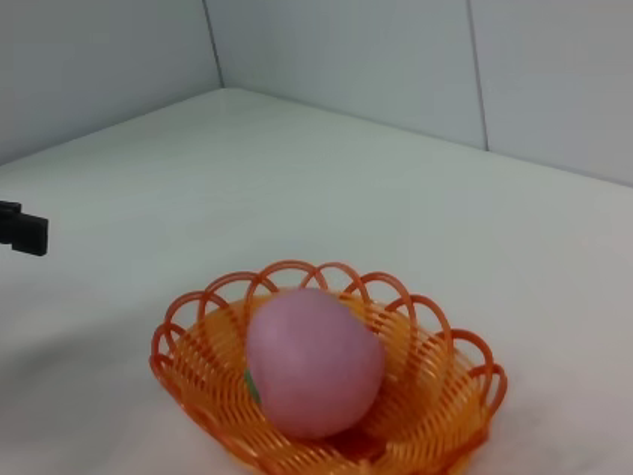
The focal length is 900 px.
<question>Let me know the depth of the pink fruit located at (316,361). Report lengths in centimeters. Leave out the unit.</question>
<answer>39.0</answer>
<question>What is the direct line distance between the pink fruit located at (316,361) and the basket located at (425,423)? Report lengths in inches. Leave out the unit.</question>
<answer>2.3</answer>
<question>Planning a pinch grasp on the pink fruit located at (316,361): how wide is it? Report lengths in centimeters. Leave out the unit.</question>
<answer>5.8</answer>
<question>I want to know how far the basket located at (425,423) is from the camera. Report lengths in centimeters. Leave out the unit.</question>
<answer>40.1</answer>
